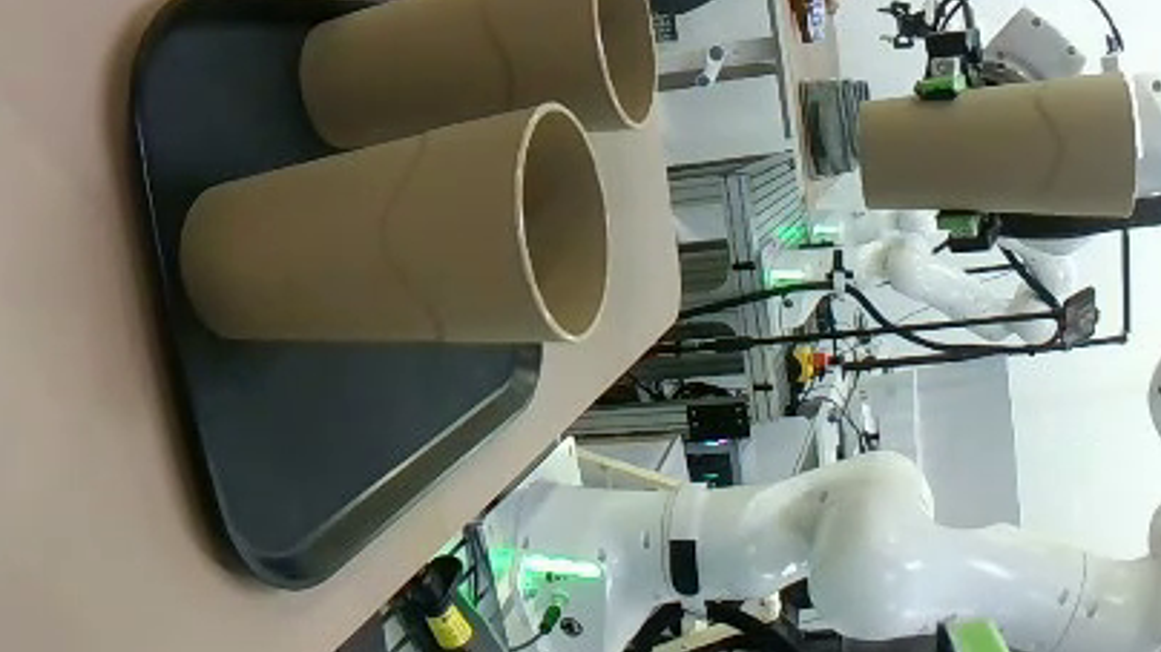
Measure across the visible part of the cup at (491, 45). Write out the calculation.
True size ≈ 16.9 cm
Edges: (301, 59), (651, 34)
Size in pixels = √((651 - 301)² + (59 - 34)²) = 351 px
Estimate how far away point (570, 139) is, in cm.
39.3
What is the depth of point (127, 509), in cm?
35.3
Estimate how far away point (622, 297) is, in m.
0.93
